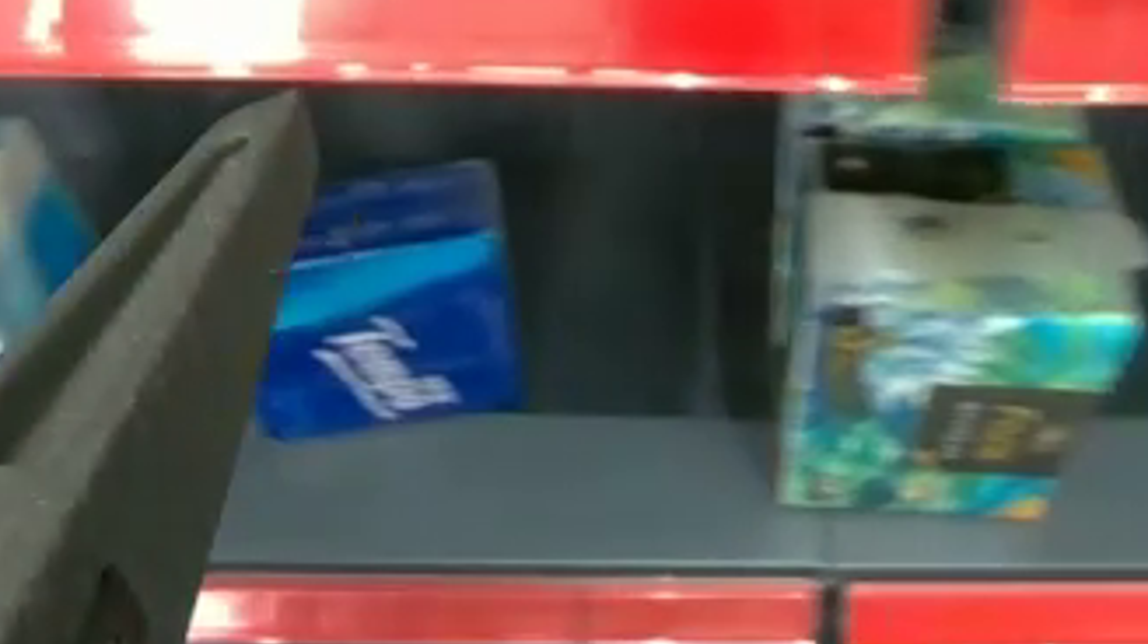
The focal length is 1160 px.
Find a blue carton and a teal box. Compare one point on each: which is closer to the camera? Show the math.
Blue carton: pixel (383, 295), depth ≈ 57.1 cm
Teal box: pixel (960, 330), depth ≈ 48.2 cm
Compare the depths: 48.2 < 57.1
Closer: teal box
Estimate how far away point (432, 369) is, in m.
0.626
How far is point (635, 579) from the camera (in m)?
0.606
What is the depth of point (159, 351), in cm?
9.0
